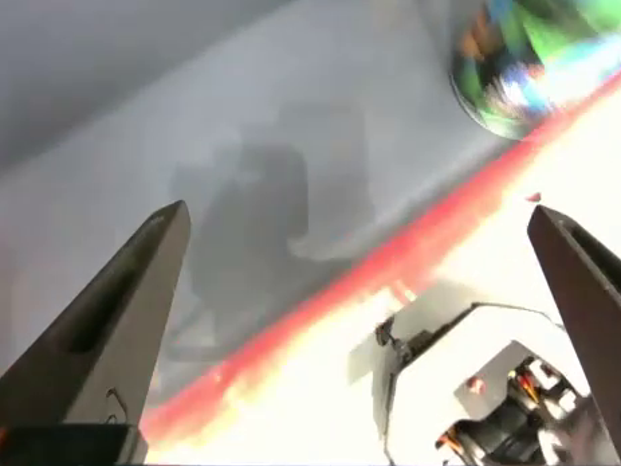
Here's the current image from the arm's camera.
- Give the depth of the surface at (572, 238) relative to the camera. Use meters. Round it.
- 0.11 meters
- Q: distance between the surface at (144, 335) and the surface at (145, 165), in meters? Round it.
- 0.15 meters
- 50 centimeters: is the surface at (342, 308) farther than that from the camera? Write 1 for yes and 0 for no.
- 0
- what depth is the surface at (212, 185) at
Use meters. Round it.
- 0.23 meters
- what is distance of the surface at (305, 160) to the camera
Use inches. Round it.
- 9 inches
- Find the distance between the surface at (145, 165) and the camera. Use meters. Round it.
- 0.23 meters
